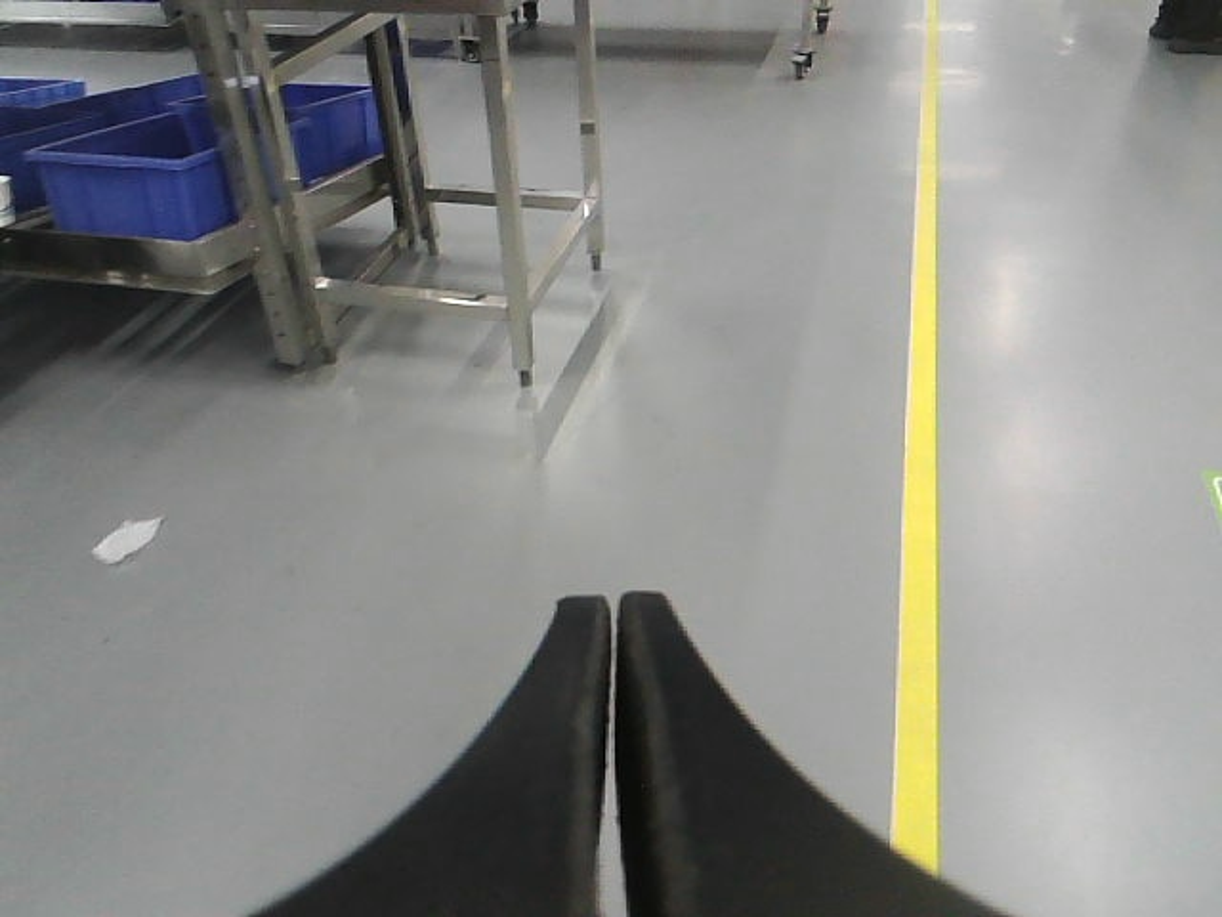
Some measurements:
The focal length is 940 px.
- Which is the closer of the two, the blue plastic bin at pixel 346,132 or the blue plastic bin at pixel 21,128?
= blue plastic bin at pixel 21,128
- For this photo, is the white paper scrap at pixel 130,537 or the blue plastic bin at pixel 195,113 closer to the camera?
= white paper scrap
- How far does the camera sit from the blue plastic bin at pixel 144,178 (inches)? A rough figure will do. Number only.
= 70
